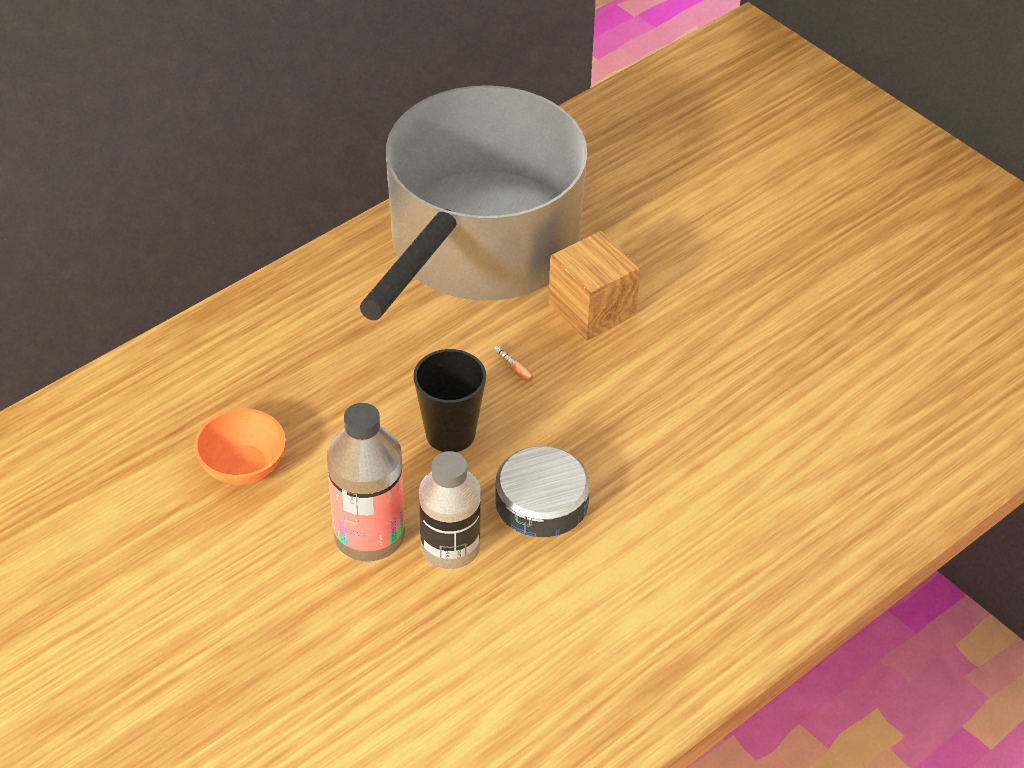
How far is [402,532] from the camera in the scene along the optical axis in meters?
1.713

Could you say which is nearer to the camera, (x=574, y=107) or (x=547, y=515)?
(x=547, y=515)

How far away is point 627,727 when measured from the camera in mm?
1596

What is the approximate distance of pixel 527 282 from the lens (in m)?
1.923

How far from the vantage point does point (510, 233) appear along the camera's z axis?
1862 mm

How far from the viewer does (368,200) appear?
2.464m

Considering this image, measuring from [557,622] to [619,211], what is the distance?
53.0 cm

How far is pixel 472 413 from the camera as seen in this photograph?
175.6 centimetres

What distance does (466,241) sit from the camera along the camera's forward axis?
186.8 centimetres

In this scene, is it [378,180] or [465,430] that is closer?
[465,430]

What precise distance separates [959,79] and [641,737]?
862 millimetres

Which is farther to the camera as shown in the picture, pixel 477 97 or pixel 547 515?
pixel 477 97

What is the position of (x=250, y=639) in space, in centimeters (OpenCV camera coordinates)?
(-22.4, 21.9, 164.9)

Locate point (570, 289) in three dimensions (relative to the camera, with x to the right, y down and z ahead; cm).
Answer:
(5.7, -9.2, 187.4)

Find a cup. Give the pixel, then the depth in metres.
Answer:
(450, 397), 1.806 metres

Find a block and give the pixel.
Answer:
(593,285)

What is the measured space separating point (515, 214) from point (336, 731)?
0.538m

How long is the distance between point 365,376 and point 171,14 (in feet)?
1.597

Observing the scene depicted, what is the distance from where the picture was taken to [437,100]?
1.968 m
